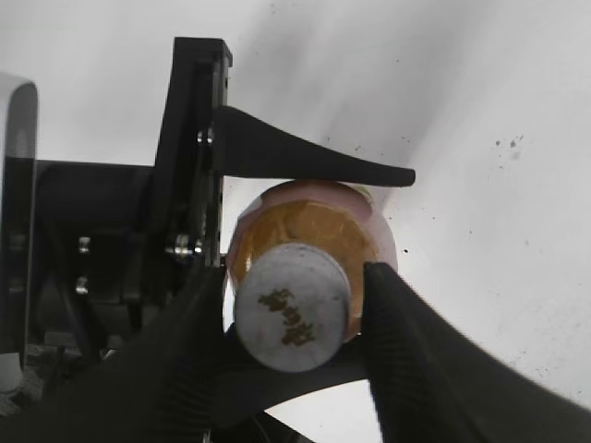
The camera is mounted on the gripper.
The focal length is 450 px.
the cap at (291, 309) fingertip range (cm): 1.5
